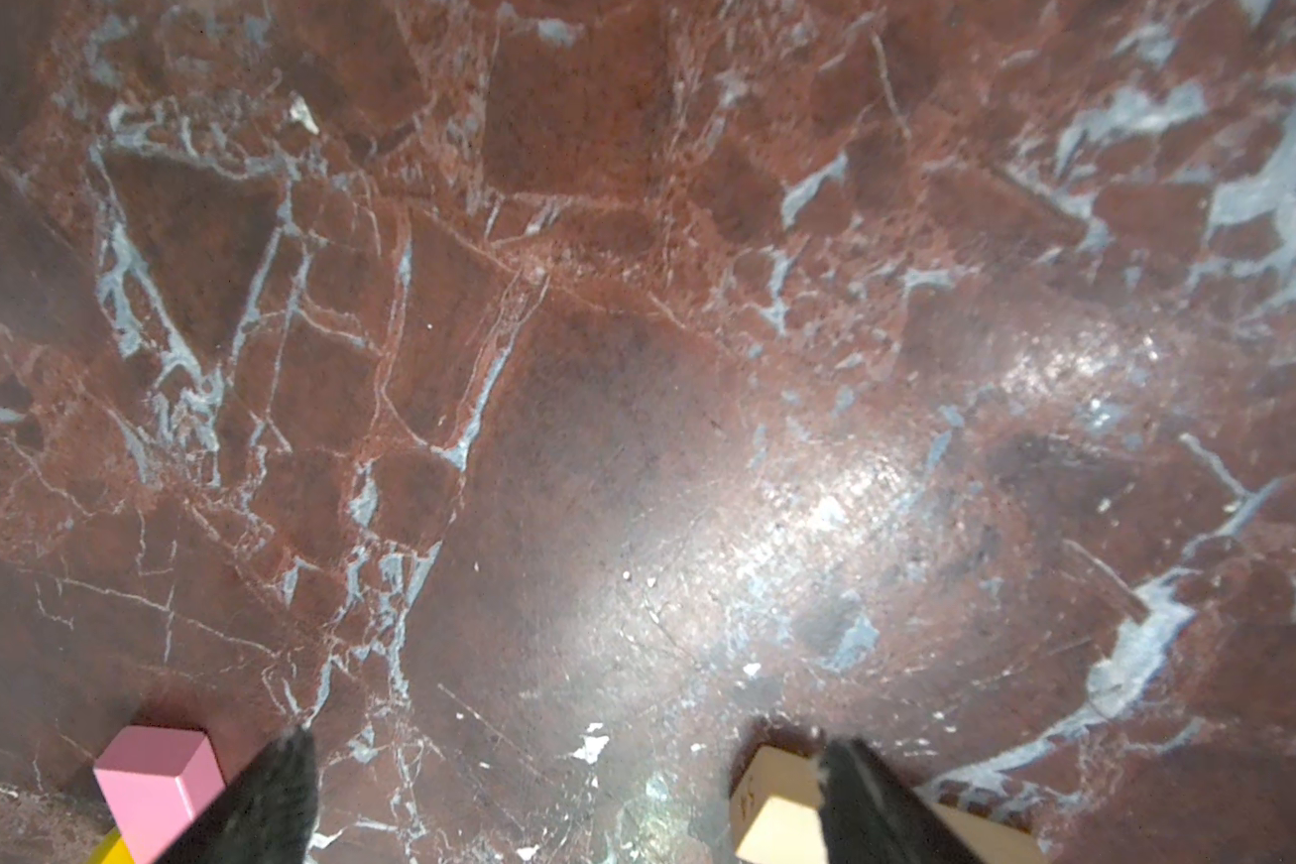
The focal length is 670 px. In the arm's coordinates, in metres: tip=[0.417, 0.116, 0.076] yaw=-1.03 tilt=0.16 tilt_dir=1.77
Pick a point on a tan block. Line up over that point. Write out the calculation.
Tan block: pixel (776, 797)
Where the gripper would land: (616, 484)
Error right in the picture ≈ 0.045 m
Error up in the picture ≈ -0.073 m
Picture right, in the arm's axes = (cos(yaw), sin(yaw)) = (cos(-1.03), sin(-1.03)) = (0.515, -0.857)
Picture up, in the arm's axes = (-sin(yaw), cos(yaw)) = (0.857, 0.515)
Move = error right * picture right + error up * picture up = 0.045 * (0.515, -0.857) + (-0.073) * (0.857, 0.515) = (-0.039, -0.076) m
New position = tip + move = (0.417, 0.116) + (-0.039, -0.076) = (0.378, 0.040) m
Length of the move = sqrt((-0.039)^2 + (-0.076)^2) = 0.085 m
Lined up already (within 0.02 m)? 0.085 >= 0.02, so no
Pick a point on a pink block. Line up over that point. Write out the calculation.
Pink block: pixel (156, 772)
Where the gripper would land: (616, 484)
Error right in the picture ≈ -0.134 m
Error up in the picture ≈ -0.099 m
Picture right, in the arm's axes = (cos(yaw), sin(yaw)) = (cos(-1.03), sin(-1.03)) = (0.515, -0.857)
Picture up, in the arm's axes = (-sin(yaw), cos(yaw)) = (0.857, 0.515)
Move = error right * picture right + error up * picture up = -0.134 * (0.515, -0.857) + (-0.099) * (0.857, 0.515) = (-0.154, 0.064) m
New position = tip + move = (0.417, 0.116) + (-0.154, 0.064) = (0.263, 0.180) m
Length of the move = sqrt((-0.154)^2 + 0.064^2) = 0.167 m
Lined up already (within 0.02 m)? 0.167 >= 0.02, so no
